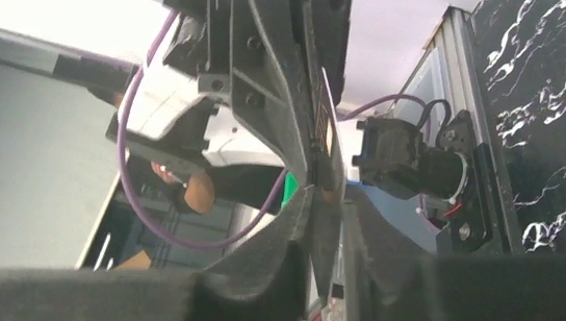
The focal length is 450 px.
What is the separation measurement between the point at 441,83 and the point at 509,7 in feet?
0.564

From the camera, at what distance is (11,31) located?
2.790 ft

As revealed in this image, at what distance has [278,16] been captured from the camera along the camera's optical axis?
7.41 inches

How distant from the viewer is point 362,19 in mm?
753

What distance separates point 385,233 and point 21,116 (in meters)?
2.914

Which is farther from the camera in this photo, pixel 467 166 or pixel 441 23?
pixel 441 23

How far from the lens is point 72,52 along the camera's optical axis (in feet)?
2.866

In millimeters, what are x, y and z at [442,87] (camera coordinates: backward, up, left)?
(-689, 116, -254)

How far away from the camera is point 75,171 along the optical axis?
2609mm

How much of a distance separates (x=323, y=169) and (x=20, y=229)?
8.816 feet

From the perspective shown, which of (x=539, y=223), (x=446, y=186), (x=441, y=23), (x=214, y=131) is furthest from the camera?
(x=441, y=23)

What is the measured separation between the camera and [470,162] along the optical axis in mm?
545

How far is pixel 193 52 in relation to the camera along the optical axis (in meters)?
0.345

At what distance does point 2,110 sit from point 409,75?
8.138ft

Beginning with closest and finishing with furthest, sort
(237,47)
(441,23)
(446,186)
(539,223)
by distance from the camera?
(237,47) < (539,223) < (446,186) < (441,23)

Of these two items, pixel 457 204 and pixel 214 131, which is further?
pixel 214 131

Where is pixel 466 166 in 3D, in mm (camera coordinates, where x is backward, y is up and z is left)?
(-542, -7, -229)

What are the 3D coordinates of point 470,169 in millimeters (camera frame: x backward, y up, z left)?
(-541, -11, -234)

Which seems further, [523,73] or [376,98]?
[376,98]

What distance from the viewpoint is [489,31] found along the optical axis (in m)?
0.583

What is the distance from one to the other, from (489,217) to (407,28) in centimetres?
39.5

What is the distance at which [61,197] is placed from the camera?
256.0 centimetres

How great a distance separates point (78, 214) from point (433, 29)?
7.578 ft
